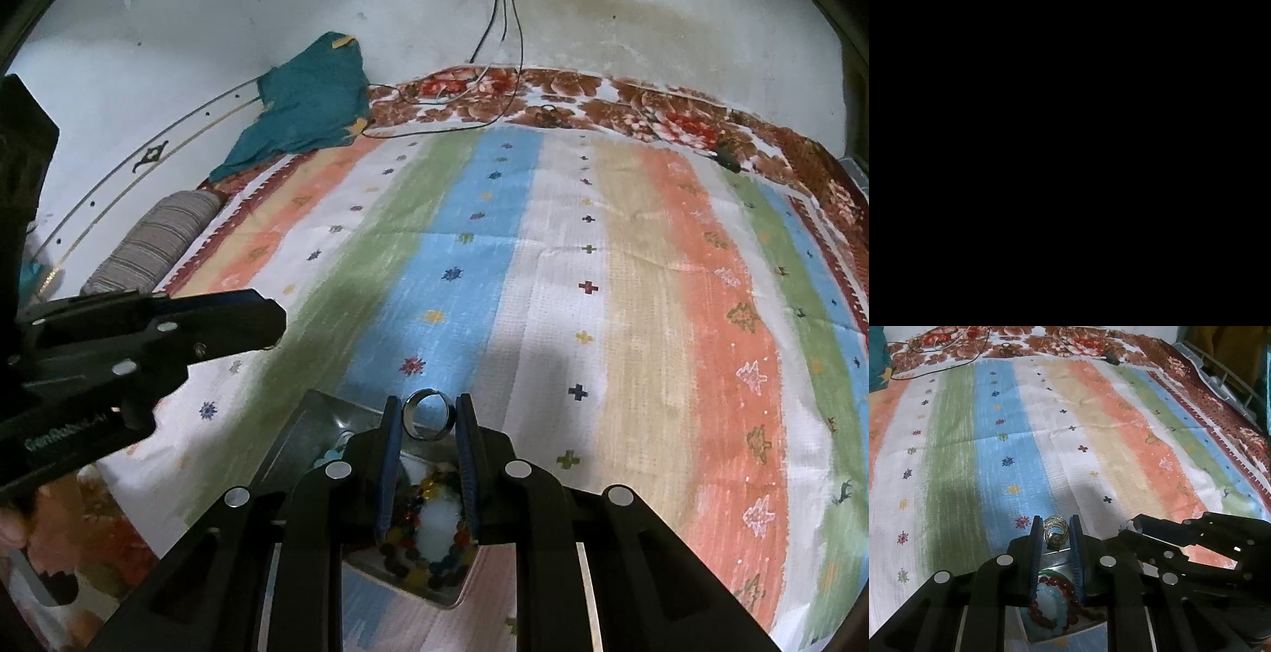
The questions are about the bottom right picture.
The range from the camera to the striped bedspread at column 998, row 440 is 365mm.
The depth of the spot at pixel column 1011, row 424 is 395mm.
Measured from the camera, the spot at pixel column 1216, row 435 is 598mm away.
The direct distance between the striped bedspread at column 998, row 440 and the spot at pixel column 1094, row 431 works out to 201mm.
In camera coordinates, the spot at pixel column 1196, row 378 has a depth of 882mm.
